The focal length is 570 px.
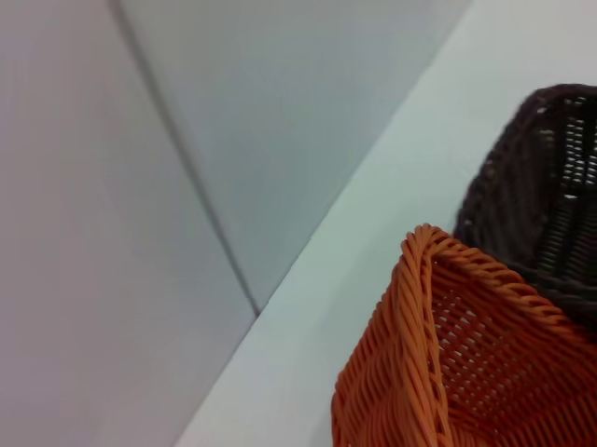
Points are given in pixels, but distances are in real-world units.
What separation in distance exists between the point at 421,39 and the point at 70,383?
0.490 metres

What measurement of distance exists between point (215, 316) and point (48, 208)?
178 mm

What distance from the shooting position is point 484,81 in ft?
2.065

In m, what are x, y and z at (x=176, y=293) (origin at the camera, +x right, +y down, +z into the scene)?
(-0.079, 0.046, 0.388)

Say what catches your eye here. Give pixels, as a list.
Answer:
- brown basket (541, 186)

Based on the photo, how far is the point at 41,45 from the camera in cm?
26.2

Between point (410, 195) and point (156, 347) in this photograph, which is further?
point (410, 195)

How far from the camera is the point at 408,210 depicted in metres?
0.534

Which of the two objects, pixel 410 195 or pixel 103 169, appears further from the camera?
pixel 410 195

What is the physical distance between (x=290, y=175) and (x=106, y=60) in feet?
0.676

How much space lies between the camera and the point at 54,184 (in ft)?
0.935

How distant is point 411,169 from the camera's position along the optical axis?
0.567 m

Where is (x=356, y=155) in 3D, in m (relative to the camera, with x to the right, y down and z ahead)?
(0.065, -0.071, 0.568)

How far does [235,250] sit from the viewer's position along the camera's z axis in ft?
1.428

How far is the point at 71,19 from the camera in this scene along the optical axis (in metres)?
0.271

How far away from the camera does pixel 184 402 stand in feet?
1.390

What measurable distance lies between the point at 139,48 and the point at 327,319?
0.259 metres

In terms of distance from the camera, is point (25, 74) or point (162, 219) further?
point (162, 219)
